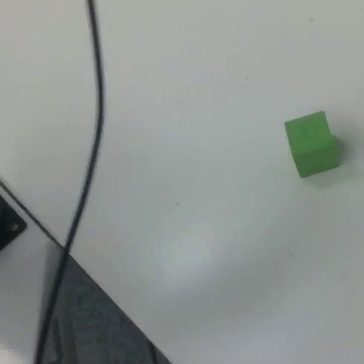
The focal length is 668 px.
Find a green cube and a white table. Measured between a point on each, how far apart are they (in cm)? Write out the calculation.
Green cube: at (311, 144), depth ≈ 52.9 cm
White table: at (220, 259), depth ≈ 55.0 cm
Offset in the image plane ≈ 11.8 cm
Depth offset = 55.0 - 52.9 = 2.1 cm
Straight-line distance = sqrt(offset in the image plane^2 + depth offset^2) = sqrt(11.8^2 + 2.1^2) = 12.0 cm
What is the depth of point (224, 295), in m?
0.535
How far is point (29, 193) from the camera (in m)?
0.636
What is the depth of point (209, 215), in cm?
57.2
